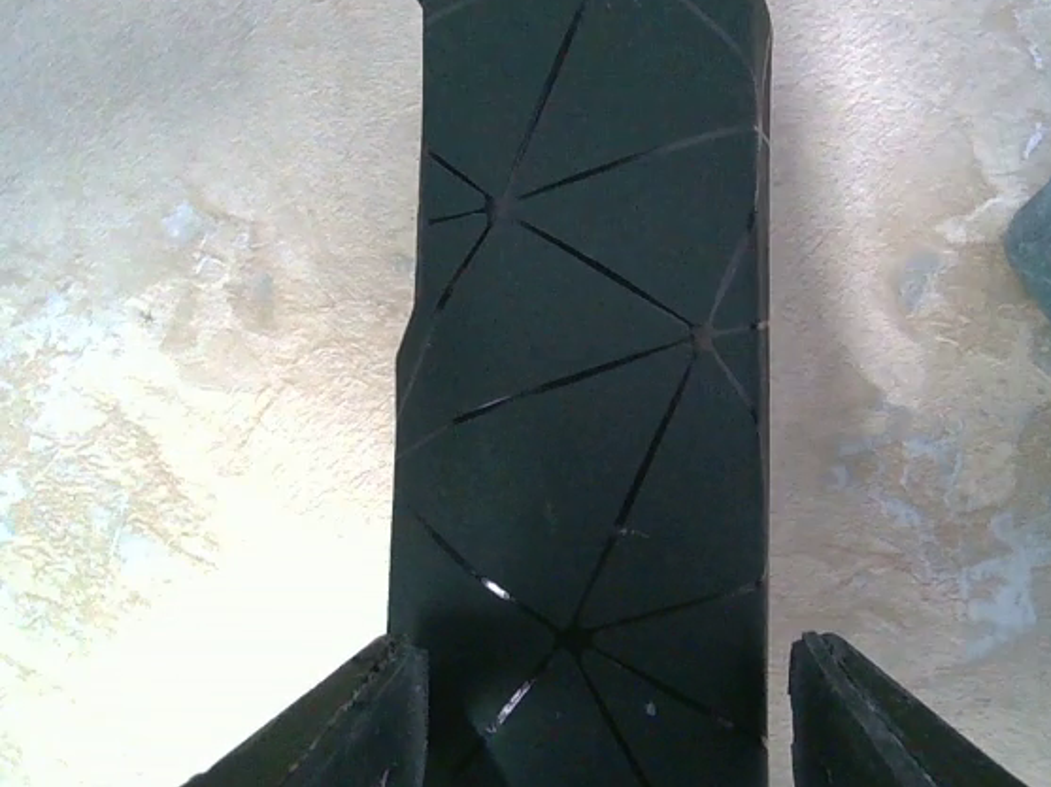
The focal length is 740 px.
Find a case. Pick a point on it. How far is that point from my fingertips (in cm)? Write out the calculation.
Where the fingertips would meet: pixel (609, 677), depth ≈ 9.6 cm
Case: pixel (585, 404), depth ≈ 9.5 cm
Ahead = object depth - fingertip depth = 9.5 - 9.6 = -0.1 cm
Right of the fingertips ≈ -0.3 cm
Down from the fingertips ≈ -3.5 cm
Distance = √(ahead² + right² + down²) = √((-0.1)² + (-0.3)² + (-3.5)²) = 3.5 cm
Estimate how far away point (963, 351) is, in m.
0.123
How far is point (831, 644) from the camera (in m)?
0.088
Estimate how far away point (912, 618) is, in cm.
12.1
